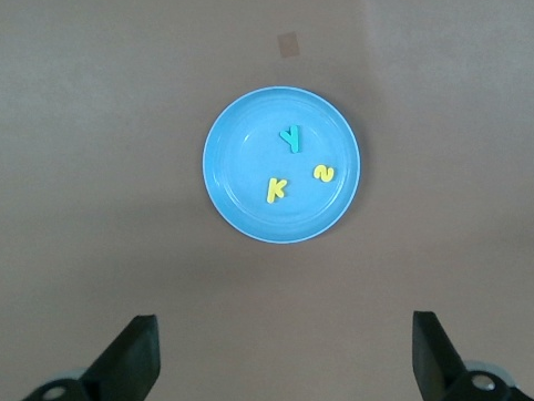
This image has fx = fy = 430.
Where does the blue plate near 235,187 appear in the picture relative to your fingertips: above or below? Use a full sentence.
The blue plate near 235,187 appears above the fingertips in the picture.

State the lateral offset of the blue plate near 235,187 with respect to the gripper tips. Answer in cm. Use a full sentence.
Taken left-right from the claw, the blue plate near 235,187 is located 9.4 cm to the left.

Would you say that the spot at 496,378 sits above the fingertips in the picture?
No.

